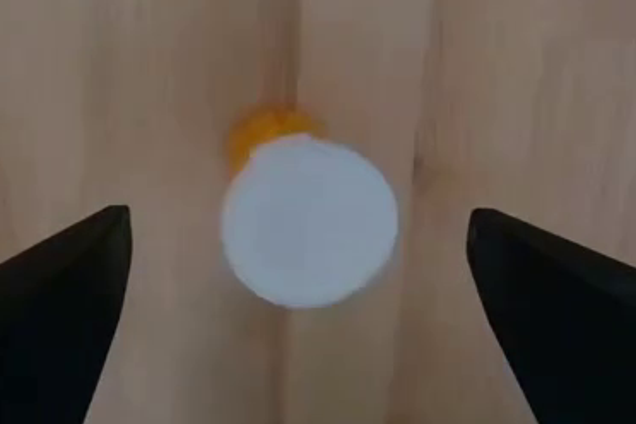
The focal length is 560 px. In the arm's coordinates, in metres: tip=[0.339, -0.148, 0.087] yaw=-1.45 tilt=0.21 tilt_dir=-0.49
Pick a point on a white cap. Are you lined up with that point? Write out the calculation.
White cap: pixel (310, 221)
Going straight down, the gripper lands at: (287, 197)
Gap right in the image ~ 0.006 m
Gap up in the image ~ -0.007 m
Image right, in the arm's axes = (cos(yaw), sin(yaw)) = (cos(-1.45), sin(-1.45)) = (0.121, -0.993)
Image up, in the arm's axes = (-sin(yaw), cos(yaw)) = (0.993, 0.121)
Move = gap right * image right + gap up * image up = 0.006 * (0.121, -0.993) + (-0.007) * (0.993, 0.121) = (-0.006, -0.007) m
Target = tip + move = (0.339, -0.148) + (-0.006, -0.007) = (0.333, -0.155) m
Length of the move = sqrt((-0.006)**2 + (-0.007)**2) = 0.009 m
Lined up (within 0.02 m)? 0.009 < 0.02, so yes
